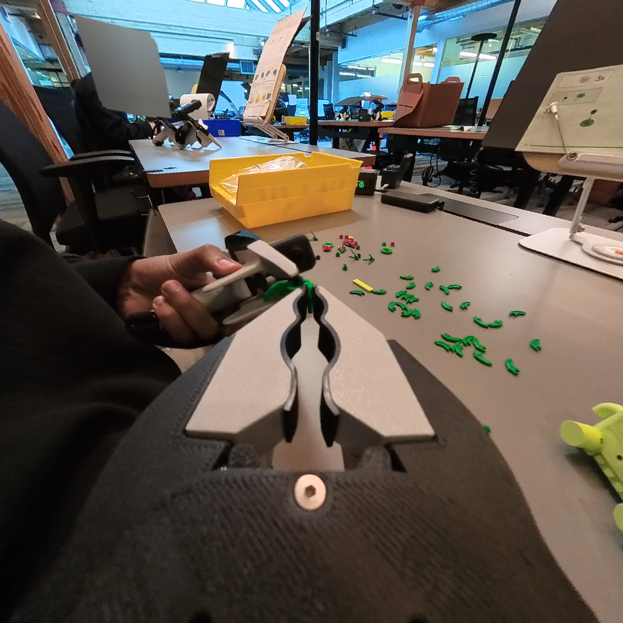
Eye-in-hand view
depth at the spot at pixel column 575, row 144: 0.361 metres
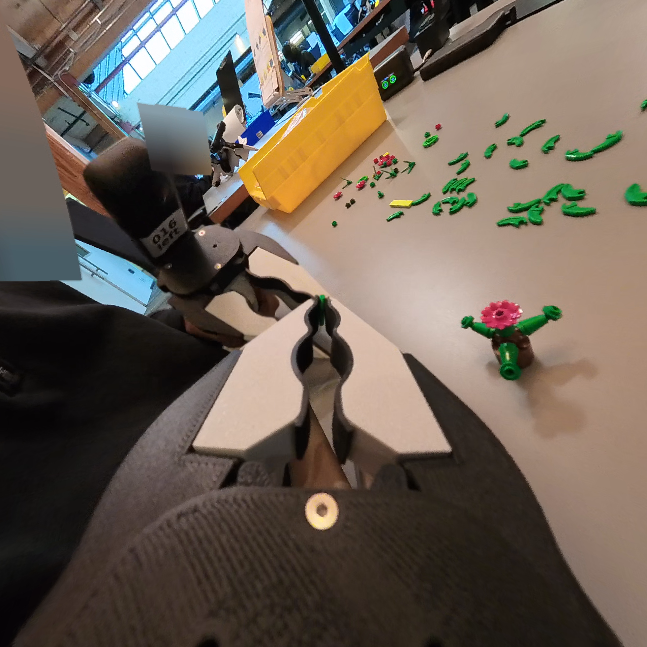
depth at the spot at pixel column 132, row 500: 0.055 metres
